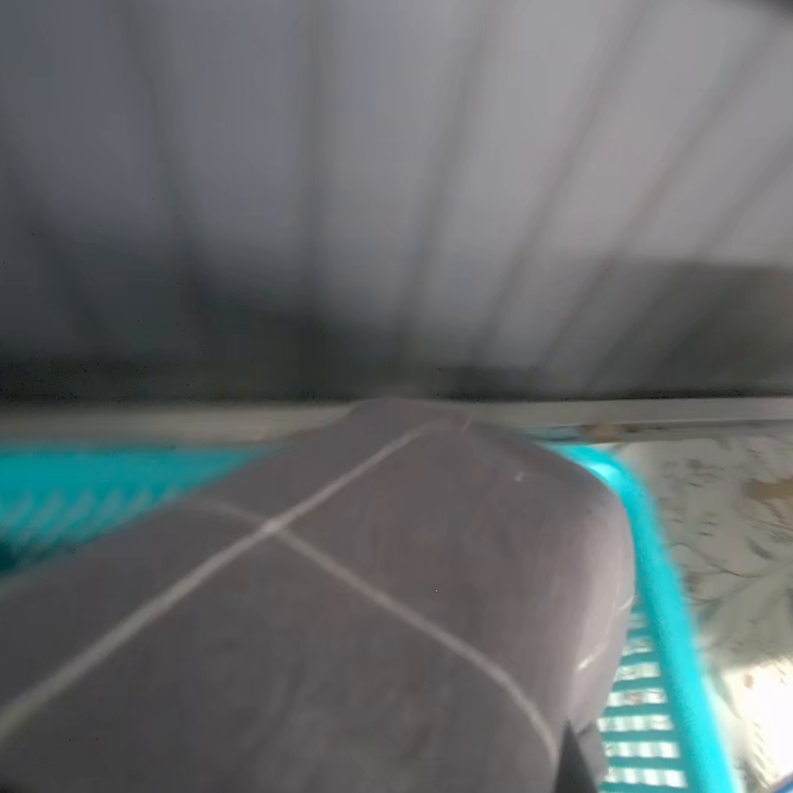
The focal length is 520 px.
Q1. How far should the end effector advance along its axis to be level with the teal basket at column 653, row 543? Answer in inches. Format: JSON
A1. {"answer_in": 5.6}

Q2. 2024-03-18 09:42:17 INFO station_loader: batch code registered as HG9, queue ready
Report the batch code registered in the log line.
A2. The registered batch code is HG9.

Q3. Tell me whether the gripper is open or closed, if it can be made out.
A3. Can't tell; the gripper isn't clearly visible.

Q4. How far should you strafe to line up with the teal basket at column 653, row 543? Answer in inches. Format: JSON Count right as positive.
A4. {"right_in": 3.7}

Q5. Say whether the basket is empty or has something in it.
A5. The basket has something in it, including a grey item with pale lines.

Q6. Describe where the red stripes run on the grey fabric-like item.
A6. Its stripes are pale, not red; they cross.

